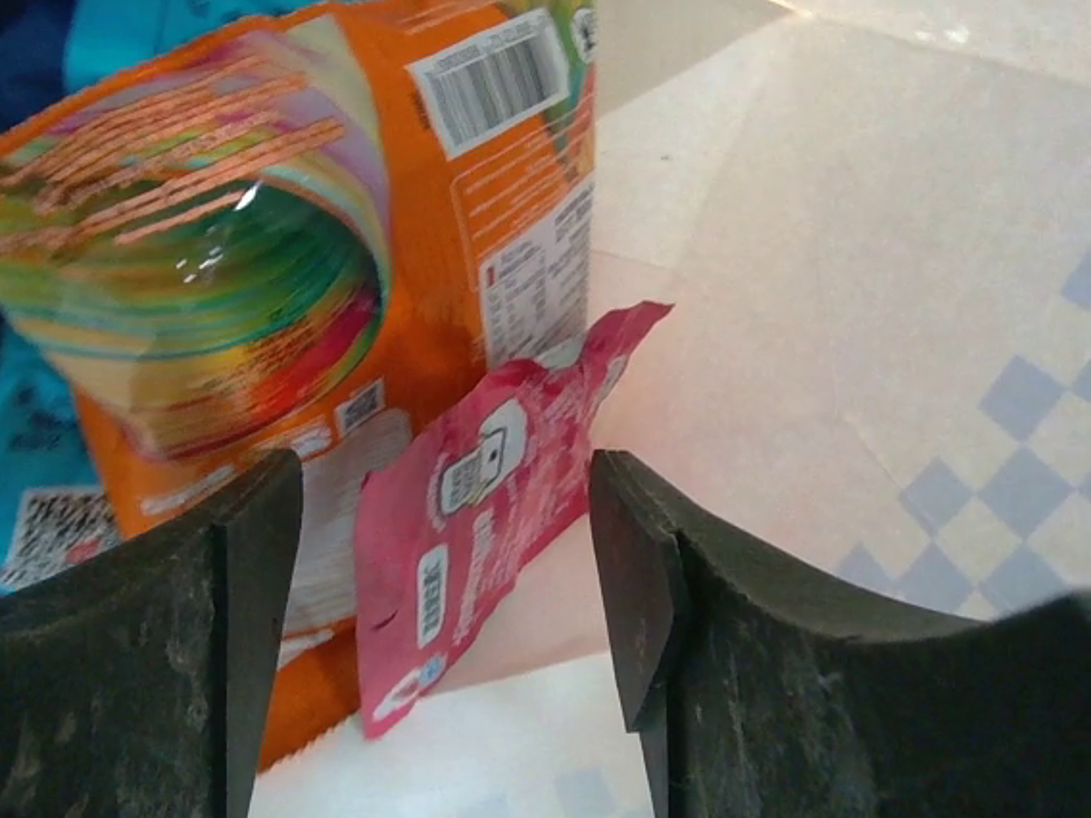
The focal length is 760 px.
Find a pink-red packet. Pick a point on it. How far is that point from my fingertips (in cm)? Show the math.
Where the fingertips would meet: at (445, 461), depth: about 14.9 cm
Pink-red packet: at (490, 484), depth: about 16.5 cm
Ahead = object depth - fingertip depth = 16.5 - 14.9 = 1.6 cm
Right of the fingertips: about 0.9 cm
Down from the fingertips: about 0.7 cm
Distance = sqrt(ahead^2 + right^2 + down^2) = sqrt(1.6^2 + 0.9^2 + 0.7^2) = 2.0 cm
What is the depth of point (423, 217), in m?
0.139
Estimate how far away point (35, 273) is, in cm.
10.9
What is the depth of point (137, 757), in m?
0.073
